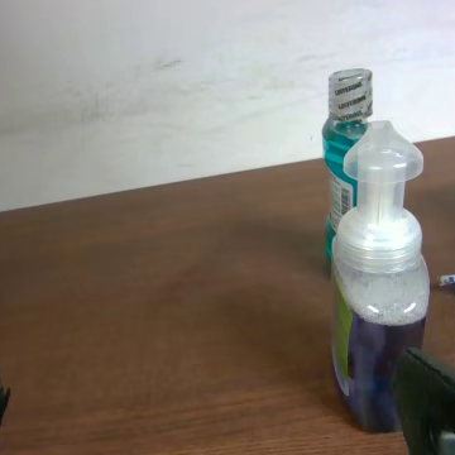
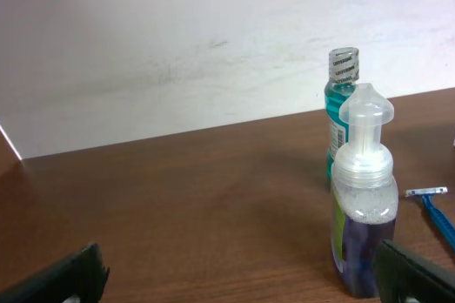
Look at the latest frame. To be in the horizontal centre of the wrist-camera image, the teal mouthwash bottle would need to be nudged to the left.
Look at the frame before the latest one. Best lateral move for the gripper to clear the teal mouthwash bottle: left.
